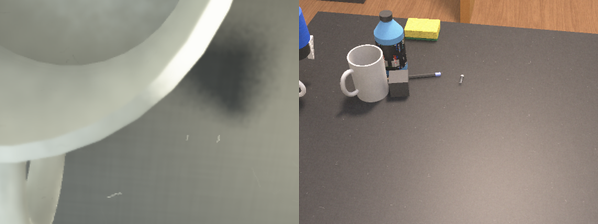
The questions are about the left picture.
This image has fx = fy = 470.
distance from pixel 39,187 to the mug at 15,32 is roughly 5.0 centimetres
Pixel 16,75 and pixel 27,24 are 2.5 centimetres apart.
The z-distance from the camera to the mug at 15,32 is 15.1 centimetres.
